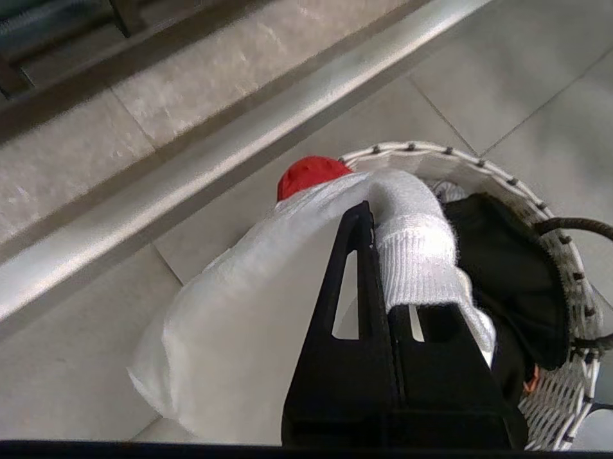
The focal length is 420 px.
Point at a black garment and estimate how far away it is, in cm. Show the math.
Location: (505, 260)
Endpoints: (481, 194), (544, 368)
Span in pixels = √((544 - 481)² + (368 - 194)²) = 185 px
Actual span ≈ 19.8 cm
Depth = focal length · actual span / span in pixels = 420 · 19.8 / 185 = 45.0 cm
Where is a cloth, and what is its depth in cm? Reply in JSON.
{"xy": [316, 169], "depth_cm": 38.2}
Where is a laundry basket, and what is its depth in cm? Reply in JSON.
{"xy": [556, 406], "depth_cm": 42.8}
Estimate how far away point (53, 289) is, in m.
0.613
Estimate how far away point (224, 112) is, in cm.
49.9
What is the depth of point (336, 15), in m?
0.549
